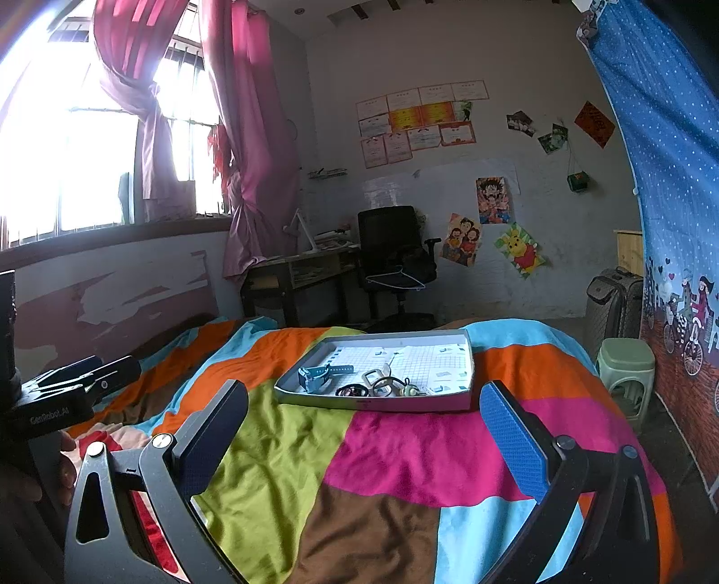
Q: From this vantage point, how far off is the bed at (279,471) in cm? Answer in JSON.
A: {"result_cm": 31.5}
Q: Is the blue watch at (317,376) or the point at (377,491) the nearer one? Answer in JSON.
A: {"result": "point at (377,491)"}
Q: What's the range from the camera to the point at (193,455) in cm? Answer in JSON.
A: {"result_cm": 6.2}
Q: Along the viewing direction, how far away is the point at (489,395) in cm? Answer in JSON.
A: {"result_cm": 9.6}
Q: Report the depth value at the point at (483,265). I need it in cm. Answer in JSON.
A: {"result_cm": 201.9}
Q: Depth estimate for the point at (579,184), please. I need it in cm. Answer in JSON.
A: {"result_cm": 147.6}
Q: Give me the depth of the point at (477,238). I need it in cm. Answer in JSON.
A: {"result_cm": 199.0}
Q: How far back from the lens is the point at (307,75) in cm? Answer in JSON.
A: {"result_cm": 209.7}
